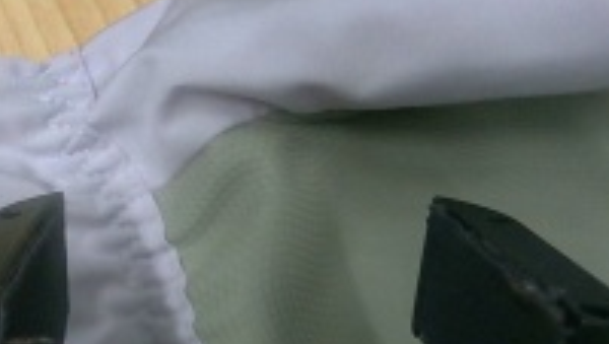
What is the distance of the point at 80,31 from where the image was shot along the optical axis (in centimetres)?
17.1

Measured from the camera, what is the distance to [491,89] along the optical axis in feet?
0.431

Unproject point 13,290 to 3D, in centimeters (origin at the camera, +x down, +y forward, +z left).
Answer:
(1.3, 6.9, 3.2)

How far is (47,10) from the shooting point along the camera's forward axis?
0.172 m

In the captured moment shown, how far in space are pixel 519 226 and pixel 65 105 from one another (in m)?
0.086

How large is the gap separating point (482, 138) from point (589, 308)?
0.091 metres

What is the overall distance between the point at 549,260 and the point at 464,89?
5.3 cm

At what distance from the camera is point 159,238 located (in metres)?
0.117

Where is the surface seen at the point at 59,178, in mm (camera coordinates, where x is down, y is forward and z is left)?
(1, 119, 46)

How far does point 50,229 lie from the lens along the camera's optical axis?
0.084 meters

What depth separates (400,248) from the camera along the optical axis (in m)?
0.137

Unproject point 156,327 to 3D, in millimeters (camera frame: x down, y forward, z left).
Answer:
(26, 107, 25)

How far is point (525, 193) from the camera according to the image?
0.522 ft

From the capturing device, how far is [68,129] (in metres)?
0.124

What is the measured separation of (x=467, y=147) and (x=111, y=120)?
0.081m

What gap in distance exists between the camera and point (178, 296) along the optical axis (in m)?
0.112

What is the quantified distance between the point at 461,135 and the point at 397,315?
50mm

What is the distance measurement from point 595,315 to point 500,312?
0.43 inches
